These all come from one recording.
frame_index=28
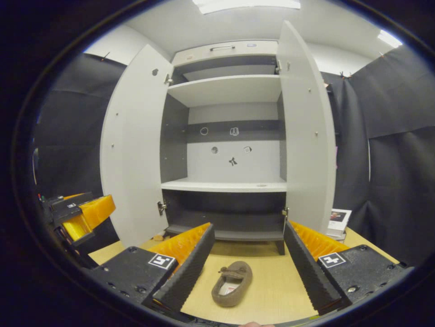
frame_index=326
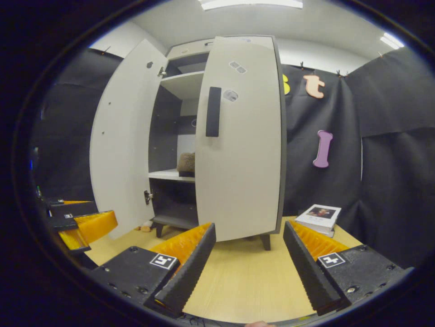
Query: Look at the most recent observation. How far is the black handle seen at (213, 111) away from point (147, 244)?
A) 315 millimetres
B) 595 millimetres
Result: B
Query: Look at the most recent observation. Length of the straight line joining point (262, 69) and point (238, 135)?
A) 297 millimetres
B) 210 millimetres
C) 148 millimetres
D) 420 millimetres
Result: A
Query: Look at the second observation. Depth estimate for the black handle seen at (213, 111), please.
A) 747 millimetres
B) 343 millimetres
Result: B
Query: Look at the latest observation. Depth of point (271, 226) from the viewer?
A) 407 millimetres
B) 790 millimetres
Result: A
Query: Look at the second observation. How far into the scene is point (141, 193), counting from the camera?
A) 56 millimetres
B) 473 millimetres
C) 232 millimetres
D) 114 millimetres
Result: B
